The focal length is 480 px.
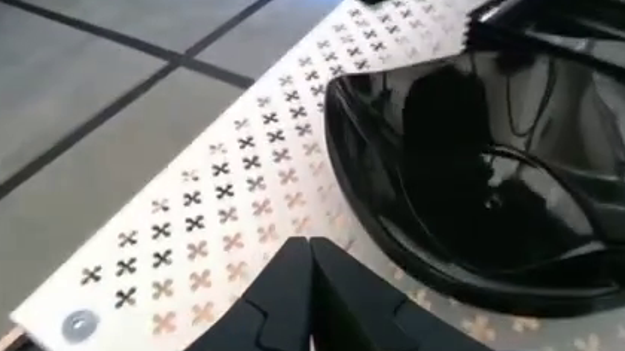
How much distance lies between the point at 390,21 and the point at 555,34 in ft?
0.254

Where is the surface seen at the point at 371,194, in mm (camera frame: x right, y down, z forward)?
(14, 5, 124)

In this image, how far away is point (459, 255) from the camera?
11.1 cm

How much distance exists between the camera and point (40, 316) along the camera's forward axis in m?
0.134

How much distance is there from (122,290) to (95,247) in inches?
0.83

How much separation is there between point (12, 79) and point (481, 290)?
2465 mm

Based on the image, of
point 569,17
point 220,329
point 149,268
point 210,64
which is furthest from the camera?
point 210,64

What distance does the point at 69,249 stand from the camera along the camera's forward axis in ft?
4.510

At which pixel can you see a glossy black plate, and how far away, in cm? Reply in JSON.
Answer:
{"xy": [502, 189], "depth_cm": 11.8}

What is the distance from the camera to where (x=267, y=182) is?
166mm

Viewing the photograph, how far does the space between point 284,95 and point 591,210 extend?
0.122 m

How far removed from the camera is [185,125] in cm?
174.6

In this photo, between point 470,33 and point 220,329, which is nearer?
point 220,329

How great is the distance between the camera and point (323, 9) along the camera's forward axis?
230.0 cm

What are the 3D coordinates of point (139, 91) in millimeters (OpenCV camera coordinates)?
(-717, -347, 1932)

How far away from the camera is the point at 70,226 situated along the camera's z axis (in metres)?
1.437

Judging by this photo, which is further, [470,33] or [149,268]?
[470,33]

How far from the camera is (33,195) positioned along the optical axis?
1.545 m
